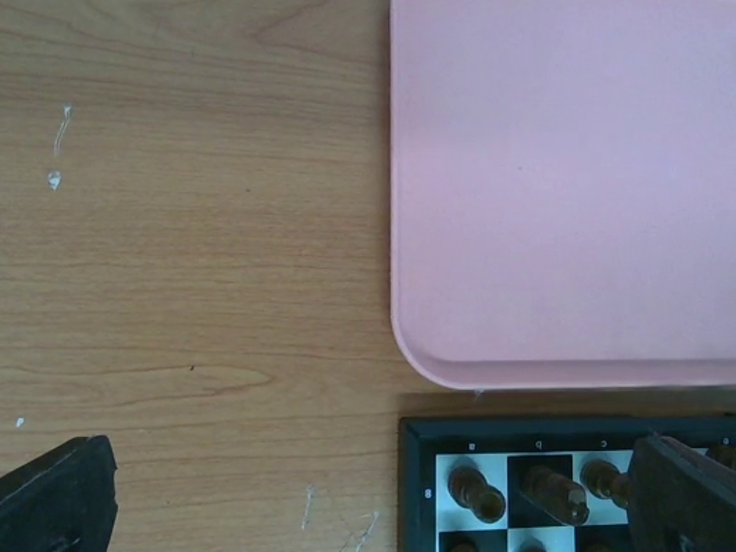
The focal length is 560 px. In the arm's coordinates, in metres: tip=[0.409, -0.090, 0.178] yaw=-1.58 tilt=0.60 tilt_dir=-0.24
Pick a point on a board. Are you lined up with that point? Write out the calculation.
Board: at (502, 447)
Going straight down, the gripper lands at: (317, 398)
Gap right in the picture ≈ 0.081 m
Gap up in the picture ≈ -0.021 m
Picture right, in the arm's axes = (cos(yaw), sin(yaw)) = (cos(-1.58), sin(-1.58)) = (-0.009, -1.000)
Picture up, in the arm's axes = (-sin(yaw), cos(yaw)) = (1.000, -0.009)
Move = gap right · picture right + gap up · picture up = 0.081 · (-0.009, -1.000) + (-0.021) · (1.000, -0.009) = (-0.022, -0.081) m
New position = tip + move = (0.409, -0.090) + (-0.022, -0.081) = (0.387, -0.171) m
Distance to move = √((-0.022)² + (-0.081)²) = 0.084 m
Lined up (within 0.02 m)? 0.084 ≥ 0.02, so no
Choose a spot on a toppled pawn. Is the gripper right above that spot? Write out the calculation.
Toppled pawn: at (469, 488)
Going straight down, the gripper lands at: (317, 398)
Gap right in the picture ≈ 0.060 m
Gap up in the picture ≈ -0.034 m
Picture right, in the arm's axes = (cos(yaw), sin(yaw)) = (cos(-1.58), sin(-1.58)) = (-0.009, -1.000)
Picture up, in the arm's axes = (-sin(yaw), cos(yaw)) = (1.000, -0.009)
Move = gap right · picture right + gap up · picture up = 0.060 · (-0.009, -1.000) + (-0.034) · (1.000, -0.009) = (-0.035, -0.060) m
New position = tip + move = (0.409, -0.090) + (-0.035, -0.060) = (0.374, -0.150) m
Distance to move = √((-0.035)² + (-0.060)²) = 0.069 m
Lined up (within 0.02 m)? 0.069 ≥ 0.02, so no
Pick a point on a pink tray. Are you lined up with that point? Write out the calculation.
Pink tray: at (608, 226)
Going straight down, the gripper lands at: (317, 398)
Gap right in the picture ≈ 0.147 m
Gap up in the picture ≈ 0.084 m
Picture right, in the arm's axes = (cos(yaw), sin(yaw)) = (cos(-1.58), sin(-1.58)) = (-0.009, -1.000)
Picture up, in the arm's axes = (-sin(yaw), cos(yaw)) = (1.000, -0.009)
Move = gap right · picture right + gap up · picture up = 0.147 · (-0.009, -1.000) + 0.084 · (1.000, -0.009) = (0.083, -0.148) m
New position = tip + move = (0.409, -0.090) + (0.083, -0.148) = (0.492, -0.238) m
Distance to move = √(0.083² + (-0.148)²) = 0.170 m
Lined up (within 0.02 m)? 0.170 ≥ 0.02, so no
